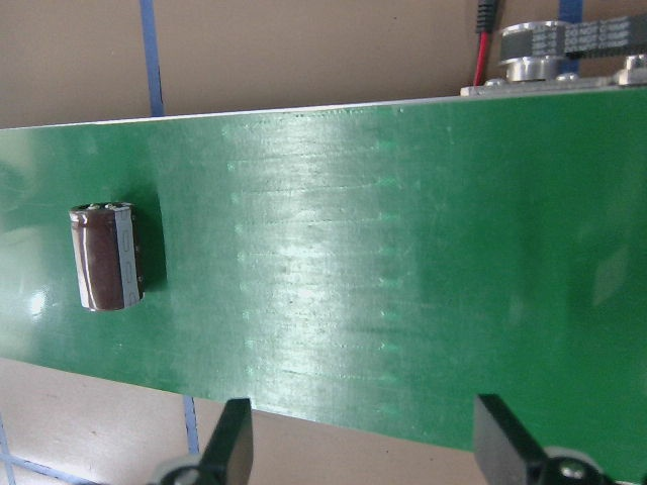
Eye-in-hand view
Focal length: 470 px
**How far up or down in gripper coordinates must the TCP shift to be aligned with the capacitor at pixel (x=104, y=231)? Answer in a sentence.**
The gripper's vertical error to the capacitor at pixel (x=104, y=231), expressed in its own frame, is 2.2 inches up.

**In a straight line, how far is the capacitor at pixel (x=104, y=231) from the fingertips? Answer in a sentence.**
The capacitor at pixel (x=104, y=231) sits 6.3 inches from the gripper's fingertips.

